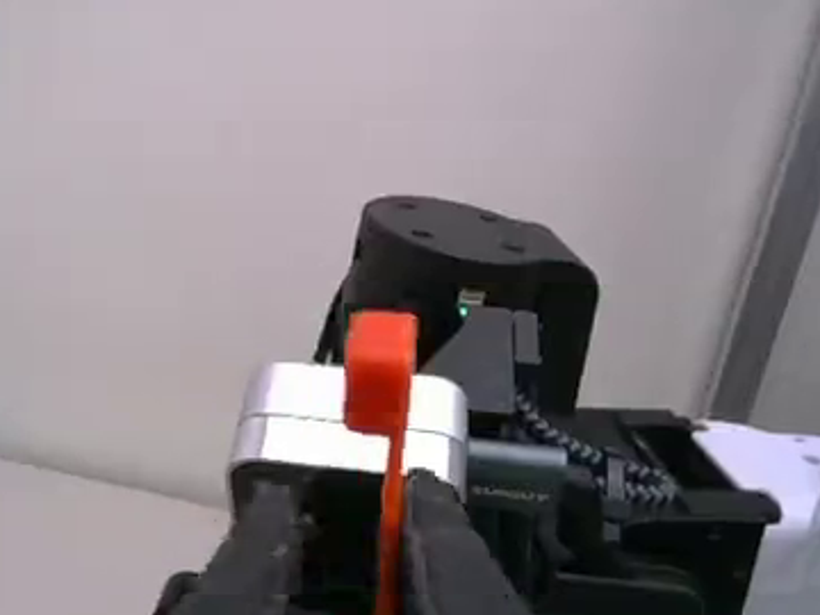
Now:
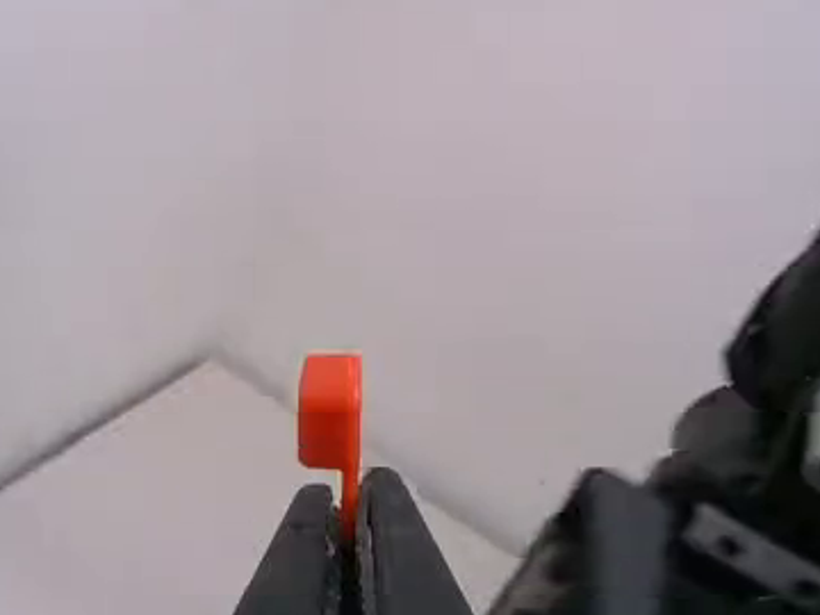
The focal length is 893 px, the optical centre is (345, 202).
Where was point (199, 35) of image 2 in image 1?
out of view
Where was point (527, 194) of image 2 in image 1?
[225, 201]
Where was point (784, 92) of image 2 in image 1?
[416, 38]
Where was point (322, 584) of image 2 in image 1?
on the gripper
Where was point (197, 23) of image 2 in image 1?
out of view
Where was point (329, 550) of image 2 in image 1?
on the gripper
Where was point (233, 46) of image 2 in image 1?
out of view
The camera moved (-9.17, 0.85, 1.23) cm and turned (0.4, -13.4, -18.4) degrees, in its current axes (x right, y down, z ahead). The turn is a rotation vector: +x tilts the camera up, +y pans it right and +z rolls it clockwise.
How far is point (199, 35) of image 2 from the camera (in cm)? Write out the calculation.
In image 1: out of view, so can't triangulate
Depth by eye ≈ 72.5 cm
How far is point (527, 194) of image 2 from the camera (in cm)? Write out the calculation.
In image 1: (225, 201)
Lens distortion: small
With the camera's turn undone = (225, 201) rotated by (-0.4, 13.4, 18.4) degrees = (437, 203)
Disparity in x = 437 − 527 = -90 px
Pixels from centre = 437 − 345 = 92 px
Depth = (focal length × move right − pixels from centre × move ahead) / disparity = (893 × (-9.17) − 92 × 1.23) / (-90) = (-8188.81 − 113.16) / (-90) = -8301.97 / (-90) = 92.2 cm
